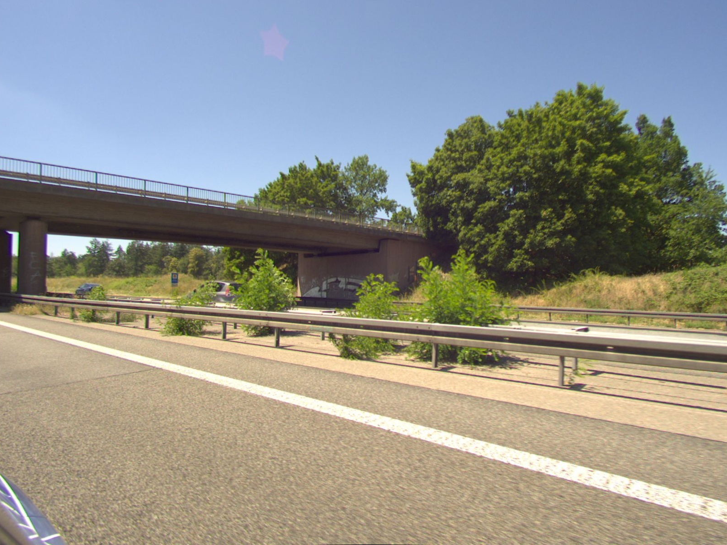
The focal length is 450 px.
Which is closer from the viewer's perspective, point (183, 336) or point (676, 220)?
point (183, 336)

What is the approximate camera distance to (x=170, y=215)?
28.6 m

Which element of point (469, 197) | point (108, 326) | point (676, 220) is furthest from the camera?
point (676, 220)

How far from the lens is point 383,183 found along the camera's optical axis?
198 ft

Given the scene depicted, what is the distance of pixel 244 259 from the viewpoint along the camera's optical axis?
57347 millimetres

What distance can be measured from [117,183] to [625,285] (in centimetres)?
3008

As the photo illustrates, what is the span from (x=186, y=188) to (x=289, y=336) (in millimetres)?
19304

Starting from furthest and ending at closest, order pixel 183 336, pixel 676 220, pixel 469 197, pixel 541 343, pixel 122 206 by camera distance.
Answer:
pixel 676 220, pixel 469 197, pixel 122 206, pixel 183 336, pixel 541 343

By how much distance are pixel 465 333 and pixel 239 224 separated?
91.0ft

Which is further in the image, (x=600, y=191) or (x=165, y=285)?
(x=165, y=285)

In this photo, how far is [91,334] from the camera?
12.5m

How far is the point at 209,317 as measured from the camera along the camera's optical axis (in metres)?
10.9

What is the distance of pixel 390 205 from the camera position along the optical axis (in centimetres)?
5632

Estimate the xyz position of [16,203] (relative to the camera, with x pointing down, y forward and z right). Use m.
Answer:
(-3.45, 23.79, -17.90)

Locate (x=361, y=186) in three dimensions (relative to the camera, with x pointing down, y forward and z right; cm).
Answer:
(-1060, 5754, -27)

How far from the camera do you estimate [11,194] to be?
74.3ft

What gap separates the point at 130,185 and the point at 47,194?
393 centimetres

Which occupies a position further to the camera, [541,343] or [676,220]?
[676,220]

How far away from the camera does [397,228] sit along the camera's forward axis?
1610 inches

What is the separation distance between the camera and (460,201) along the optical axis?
34.5 m

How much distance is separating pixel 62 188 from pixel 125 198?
2902 mm

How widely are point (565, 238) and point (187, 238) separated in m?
28.6

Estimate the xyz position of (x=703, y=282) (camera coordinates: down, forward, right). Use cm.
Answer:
(54, 2441, 1863)
